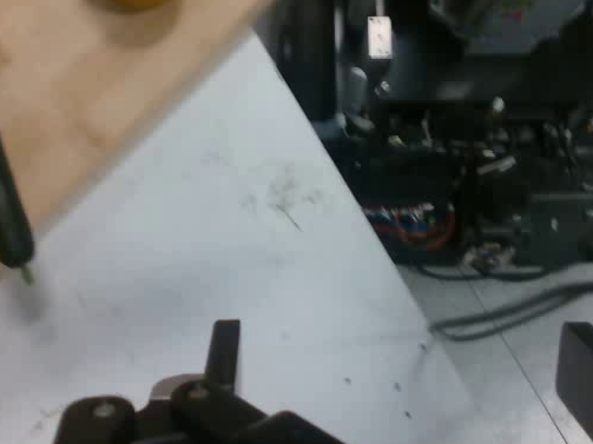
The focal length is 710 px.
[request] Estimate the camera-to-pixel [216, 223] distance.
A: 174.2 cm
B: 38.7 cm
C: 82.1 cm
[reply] B
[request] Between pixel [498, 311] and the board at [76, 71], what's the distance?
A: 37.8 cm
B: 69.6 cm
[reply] B
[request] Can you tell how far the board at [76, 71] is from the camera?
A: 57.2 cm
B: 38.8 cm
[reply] B
